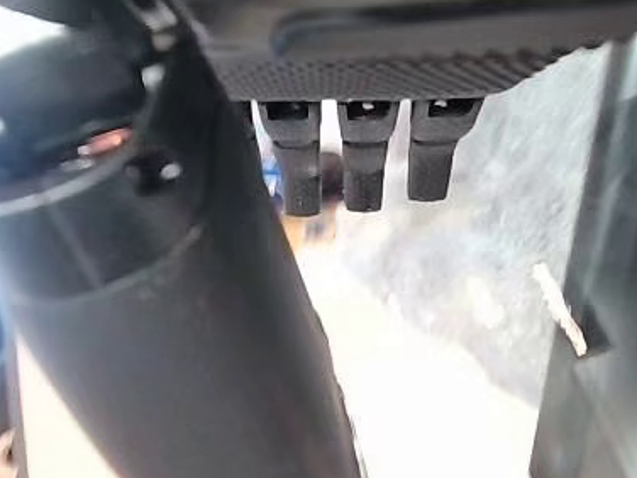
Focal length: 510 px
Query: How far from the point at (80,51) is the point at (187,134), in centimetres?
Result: about 1.4 cm
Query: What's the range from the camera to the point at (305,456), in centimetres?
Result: about 8.8 cm
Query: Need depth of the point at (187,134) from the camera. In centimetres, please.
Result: about 6.1 cm
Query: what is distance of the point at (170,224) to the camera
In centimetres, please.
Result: about 6.0 cm
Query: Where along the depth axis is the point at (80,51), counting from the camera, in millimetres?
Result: about 57 mm
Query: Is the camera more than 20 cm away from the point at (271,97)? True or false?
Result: false
